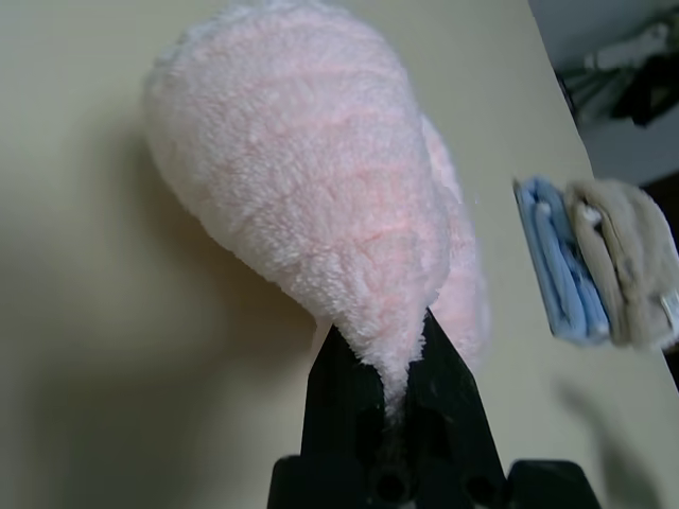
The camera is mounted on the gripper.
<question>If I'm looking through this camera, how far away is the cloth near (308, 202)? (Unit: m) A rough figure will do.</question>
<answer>0.09 m</answer>
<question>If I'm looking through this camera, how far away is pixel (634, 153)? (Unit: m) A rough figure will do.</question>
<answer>2.12 m</answer>
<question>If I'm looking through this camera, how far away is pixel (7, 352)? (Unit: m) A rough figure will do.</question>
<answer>0.12 m</answer>
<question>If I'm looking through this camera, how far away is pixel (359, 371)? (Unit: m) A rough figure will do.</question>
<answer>0.08 m</answer>
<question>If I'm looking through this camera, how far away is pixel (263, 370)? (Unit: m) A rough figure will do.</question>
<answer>0.18 m</answer>
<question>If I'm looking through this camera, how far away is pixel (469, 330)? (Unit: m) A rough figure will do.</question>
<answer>0.12 m</answer>
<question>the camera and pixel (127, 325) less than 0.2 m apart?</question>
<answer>Yes</answer>
